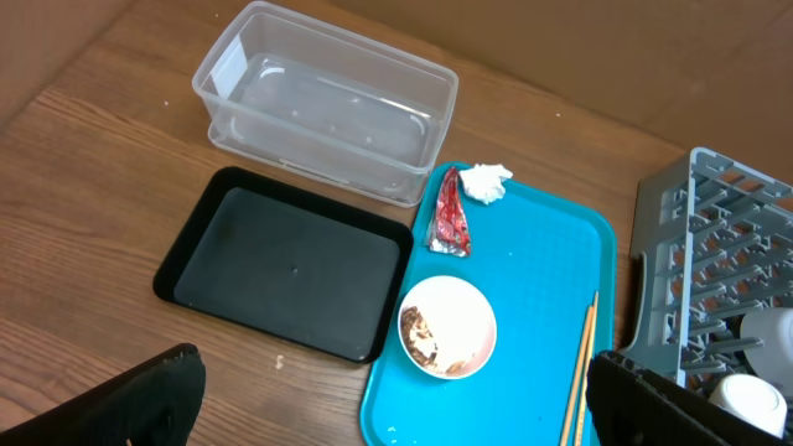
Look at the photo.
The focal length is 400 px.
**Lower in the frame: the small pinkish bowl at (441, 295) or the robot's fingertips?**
the robot's fingertips

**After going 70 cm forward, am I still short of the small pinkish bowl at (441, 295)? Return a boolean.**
false

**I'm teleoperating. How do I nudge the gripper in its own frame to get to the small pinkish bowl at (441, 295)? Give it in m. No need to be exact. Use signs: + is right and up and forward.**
[0.06, -0.23, 0.35]

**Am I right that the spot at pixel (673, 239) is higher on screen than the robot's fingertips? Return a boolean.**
true

